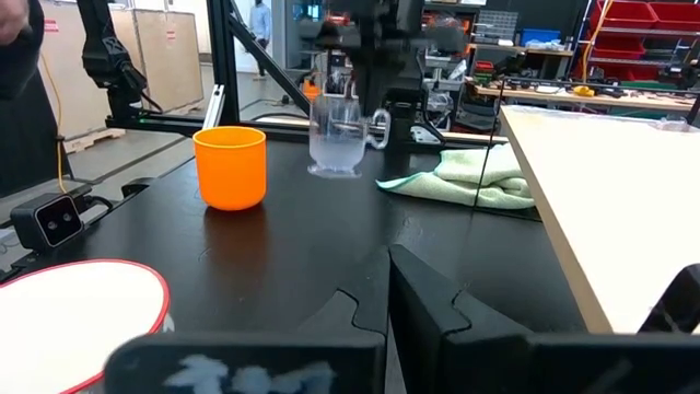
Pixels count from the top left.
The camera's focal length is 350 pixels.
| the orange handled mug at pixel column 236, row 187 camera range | 17.0 inches |
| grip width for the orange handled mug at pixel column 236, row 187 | 3.1 inches |
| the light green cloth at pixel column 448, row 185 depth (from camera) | 20.5 inches |
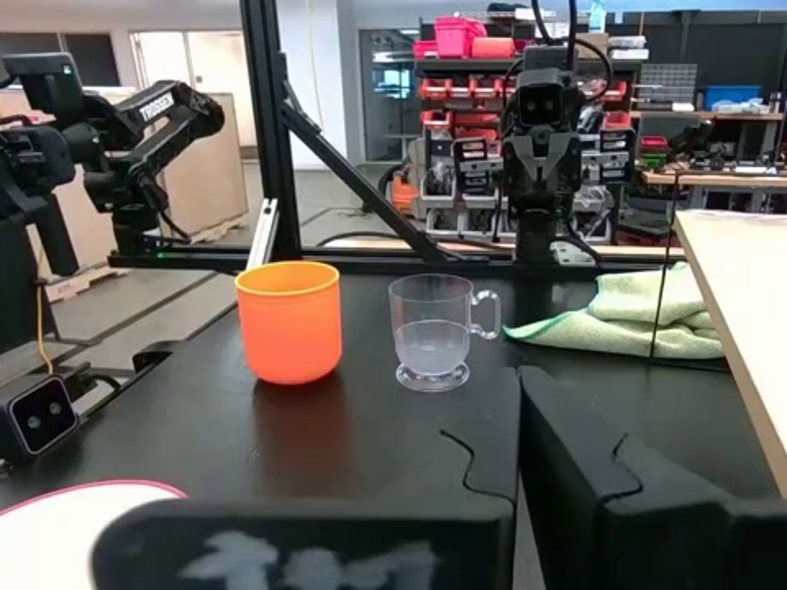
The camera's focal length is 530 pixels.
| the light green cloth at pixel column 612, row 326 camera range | 20.9 inches |
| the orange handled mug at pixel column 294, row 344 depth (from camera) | 17.4 inches |
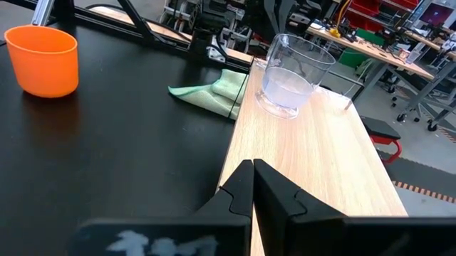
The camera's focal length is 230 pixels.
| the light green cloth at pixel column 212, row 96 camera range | 21.2 inches |
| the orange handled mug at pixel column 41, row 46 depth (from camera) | 15.0 inches |
